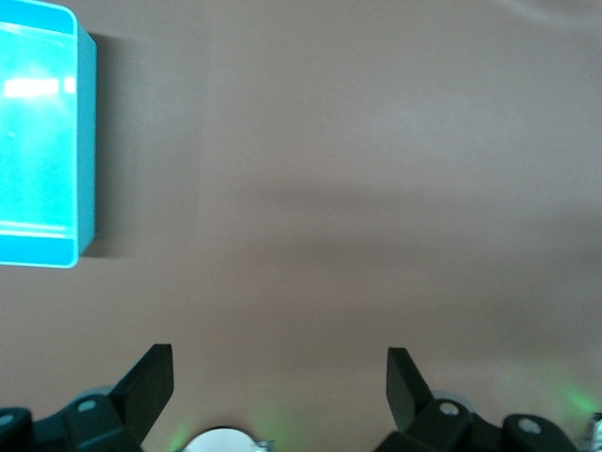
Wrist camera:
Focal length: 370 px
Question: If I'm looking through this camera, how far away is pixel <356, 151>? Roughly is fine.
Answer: 641 mm.

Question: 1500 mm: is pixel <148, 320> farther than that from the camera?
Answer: No.

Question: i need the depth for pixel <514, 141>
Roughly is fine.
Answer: 703 mm.

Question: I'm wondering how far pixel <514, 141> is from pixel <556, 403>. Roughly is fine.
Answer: 678 mm.

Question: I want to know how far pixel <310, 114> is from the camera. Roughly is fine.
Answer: 609 mm.

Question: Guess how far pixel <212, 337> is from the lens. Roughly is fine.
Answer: 668 mm.

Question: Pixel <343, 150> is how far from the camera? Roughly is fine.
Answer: 636 mm.

